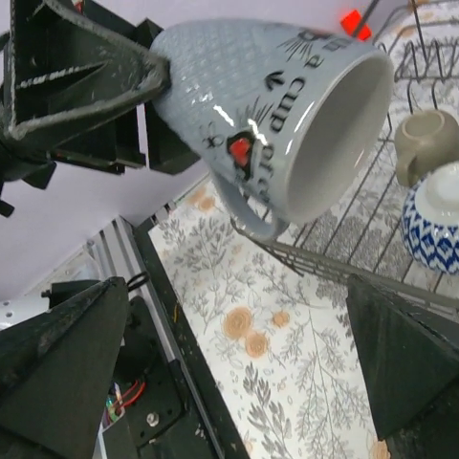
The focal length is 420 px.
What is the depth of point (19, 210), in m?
0.673
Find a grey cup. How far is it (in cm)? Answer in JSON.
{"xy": [277, 98], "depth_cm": 12.9}
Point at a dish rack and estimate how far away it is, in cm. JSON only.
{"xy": [342, 246], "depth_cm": 47.4}
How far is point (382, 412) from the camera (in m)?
0.112
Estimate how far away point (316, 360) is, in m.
0.414
